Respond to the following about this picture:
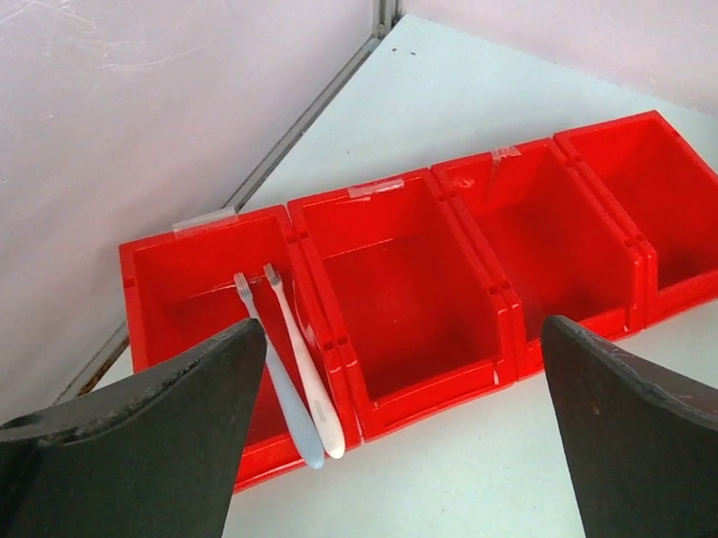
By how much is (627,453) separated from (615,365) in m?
0.017

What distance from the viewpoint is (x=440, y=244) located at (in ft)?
1.331

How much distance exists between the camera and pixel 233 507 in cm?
34.1

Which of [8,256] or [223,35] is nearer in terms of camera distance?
[8,256]

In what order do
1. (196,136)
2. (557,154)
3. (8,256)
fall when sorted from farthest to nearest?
(196,136) > (557,154) > (8,256)

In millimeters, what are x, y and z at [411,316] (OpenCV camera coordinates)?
(46, 41, 412)

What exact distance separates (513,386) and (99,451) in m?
0.355

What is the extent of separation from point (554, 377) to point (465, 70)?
0.559 metres

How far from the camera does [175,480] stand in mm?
98

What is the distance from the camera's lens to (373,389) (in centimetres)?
37.9

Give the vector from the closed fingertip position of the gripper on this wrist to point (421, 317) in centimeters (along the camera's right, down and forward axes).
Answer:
(4.1, 2.3, 26.3)

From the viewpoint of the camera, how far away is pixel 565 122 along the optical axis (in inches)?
21.75

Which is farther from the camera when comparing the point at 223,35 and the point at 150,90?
the point at 223,35

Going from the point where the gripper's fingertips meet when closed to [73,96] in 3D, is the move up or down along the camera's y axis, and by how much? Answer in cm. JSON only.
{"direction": "up", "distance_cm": 13.3}

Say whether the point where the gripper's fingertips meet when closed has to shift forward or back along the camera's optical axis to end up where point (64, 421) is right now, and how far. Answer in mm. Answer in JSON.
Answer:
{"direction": "back", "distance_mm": 71}

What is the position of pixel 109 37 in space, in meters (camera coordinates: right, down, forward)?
(-0.167, -0.156, 0.341)

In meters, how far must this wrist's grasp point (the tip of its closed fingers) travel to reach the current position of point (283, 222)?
0.241

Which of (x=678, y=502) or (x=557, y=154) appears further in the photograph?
(x=557, y=154)

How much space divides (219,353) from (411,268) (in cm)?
32.8

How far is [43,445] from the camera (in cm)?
6.5

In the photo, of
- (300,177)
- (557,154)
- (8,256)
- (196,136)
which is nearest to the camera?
(8,256)

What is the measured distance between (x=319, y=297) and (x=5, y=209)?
20.6 centimetres

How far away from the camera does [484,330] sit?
1.192ft

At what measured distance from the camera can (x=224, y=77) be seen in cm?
45.9

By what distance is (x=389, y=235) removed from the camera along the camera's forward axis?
1.463 feet

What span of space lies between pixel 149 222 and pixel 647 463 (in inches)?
17.46

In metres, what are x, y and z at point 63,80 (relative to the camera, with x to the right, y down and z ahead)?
(-0.187, -0.121, 0.325)
